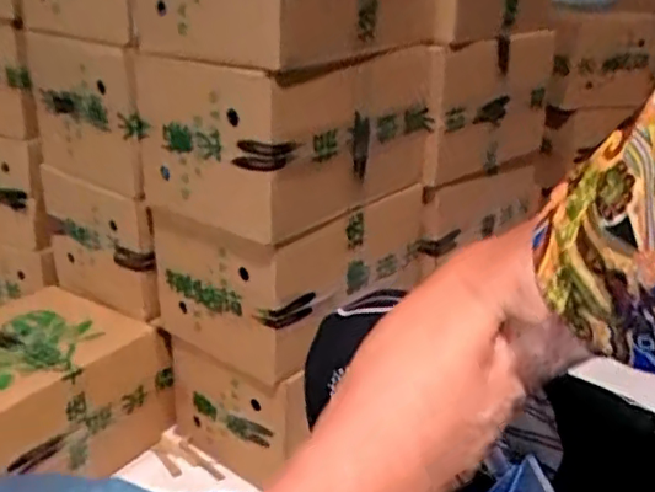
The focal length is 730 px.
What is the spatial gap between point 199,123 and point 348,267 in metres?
0.253

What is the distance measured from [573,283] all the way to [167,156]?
568mm

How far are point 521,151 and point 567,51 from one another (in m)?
0.344

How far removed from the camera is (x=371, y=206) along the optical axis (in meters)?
0.906

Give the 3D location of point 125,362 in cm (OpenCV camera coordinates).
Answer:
(-25.6, 14.7, 92.5)

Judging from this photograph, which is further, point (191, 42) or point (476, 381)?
point (191, 42)

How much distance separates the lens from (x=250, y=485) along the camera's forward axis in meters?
0.935

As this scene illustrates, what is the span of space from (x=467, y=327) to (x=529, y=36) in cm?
82.4

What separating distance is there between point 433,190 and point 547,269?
0.655 m

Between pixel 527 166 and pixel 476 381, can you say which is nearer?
pixel 476 381

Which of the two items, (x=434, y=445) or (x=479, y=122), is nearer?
(x=434, y=445)

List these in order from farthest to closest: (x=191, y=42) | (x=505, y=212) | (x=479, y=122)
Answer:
1. (x=505, y=212)
2. (x=479, y=122)
3. (x=191, y=42)

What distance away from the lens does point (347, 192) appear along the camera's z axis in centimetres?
85.9

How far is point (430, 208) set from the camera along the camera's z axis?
100.0cm

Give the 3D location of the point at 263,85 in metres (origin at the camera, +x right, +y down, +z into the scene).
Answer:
(-0.067, -0.169, 0.773)

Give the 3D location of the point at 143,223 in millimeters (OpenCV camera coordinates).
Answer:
(-240, -30, 951)

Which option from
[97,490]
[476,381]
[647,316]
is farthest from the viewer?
[97,490]

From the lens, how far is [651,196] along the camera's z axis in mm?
299

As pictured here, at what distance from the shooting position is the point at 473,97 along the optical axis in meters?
0.993

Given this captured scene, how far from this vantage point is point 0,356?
872 millimetres

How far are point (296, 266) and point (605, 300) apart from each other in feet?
1.718

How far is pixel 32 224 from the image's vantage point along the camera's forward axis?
1.151m

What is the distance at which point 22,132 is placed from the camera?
1.043 meters
